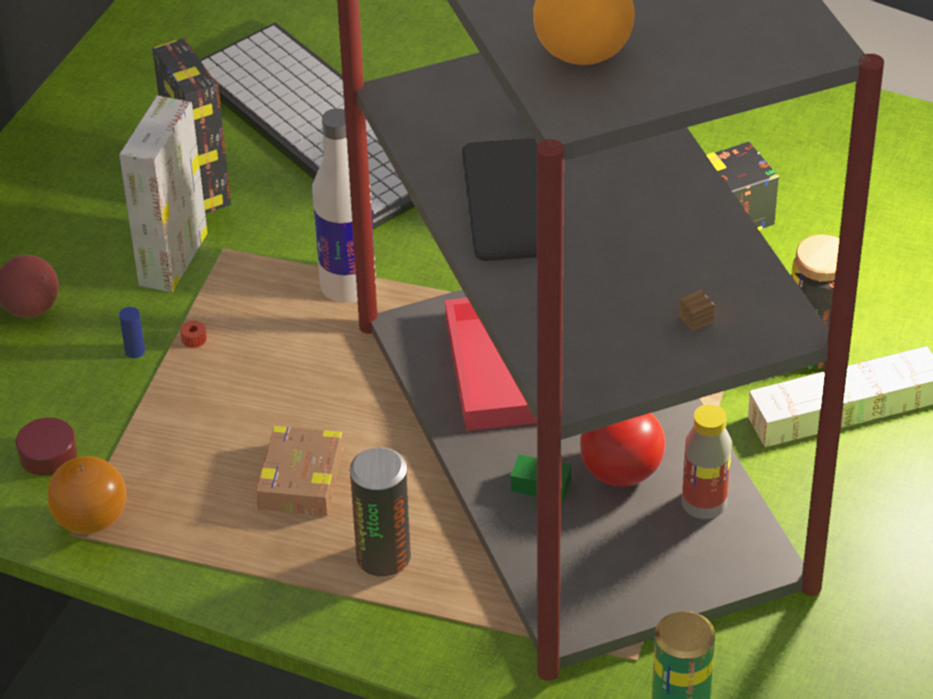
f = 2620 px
Tell me how far into the scene the phone at (502,198) sits, measured from the camera. Give it in meters. Digits only.

2.40

how far is it the phone at (502,198) to the cylinder at (131,332)
Give it in meters. Digits only.

0.51

What's the depth to the cylinder at (131,332) (meters)? Digits only.

2.71

How far from the camera would you say the box at (863,397) is (meters)? Digits only.

2.63

what is distance of the surface at (36,556) to the camera
Give it in meters. Digits only.

2.55

How much distance separates the camera from the surface at (658,116) (meters)? Digits only.

2.00

For this image, determine the depth of the surface at (519,477). Give it in meters. Digits only.

2.55

Measure how far the box at (863,397) and the surface at (36,556) are from each other. Give it in meters. Digits only.

0.83

